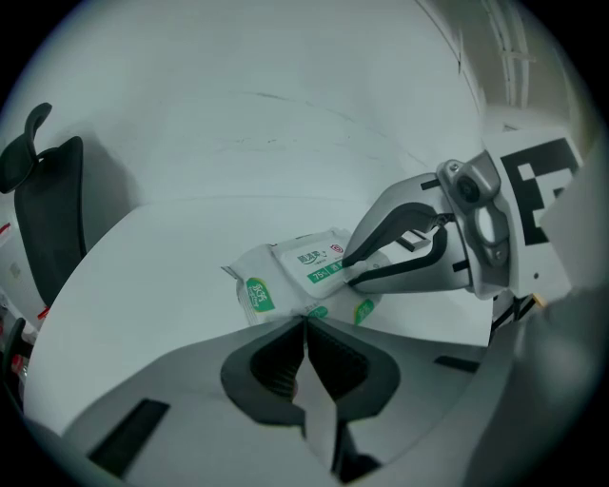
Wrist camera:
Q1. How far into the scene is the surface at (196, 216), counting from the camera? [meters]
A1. 0.269

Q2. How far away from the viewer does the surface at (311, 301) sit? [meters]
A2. 0.112

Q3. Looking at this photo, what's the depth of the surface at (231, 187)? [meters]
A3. 0.400

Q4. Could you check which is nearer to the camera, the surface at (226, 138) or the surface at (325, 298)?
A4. surface at (325, 298)

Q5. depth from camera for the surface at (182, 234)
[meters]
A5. 0.208

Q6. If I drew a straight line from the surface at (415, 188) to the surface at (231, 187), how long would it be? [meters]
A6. 0.455

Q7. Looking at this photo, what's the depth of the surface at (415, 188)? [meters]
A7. 0.100

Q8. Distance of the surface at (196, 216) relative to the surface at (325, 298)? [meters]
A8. 0.315

